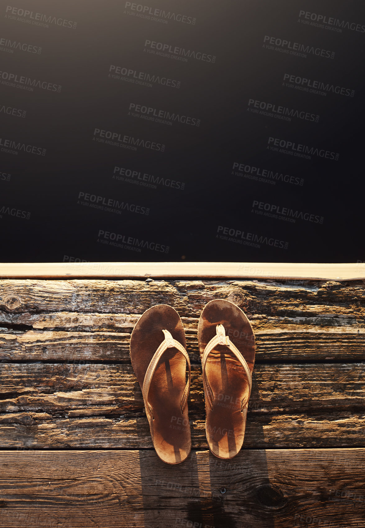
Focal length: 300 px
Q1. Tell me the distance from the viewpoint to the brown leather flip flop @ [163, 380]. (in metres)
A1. Maybe 0.540 metres.

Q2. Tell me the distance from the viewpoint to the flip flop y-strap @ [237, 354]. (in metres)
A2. Maybe 0.496 metres.

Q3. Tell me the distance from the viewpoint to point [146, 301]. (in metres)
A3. Maybe 0.580 metres.

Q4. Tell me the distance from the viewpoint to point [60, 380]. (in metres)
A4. Maybe 0.535 metres.

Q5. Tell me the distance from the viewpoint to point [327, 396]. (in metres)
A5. Maybe 0.542 metres.

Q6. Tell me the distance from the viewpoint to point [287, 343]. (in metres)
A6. Maybe 0.565 metres.

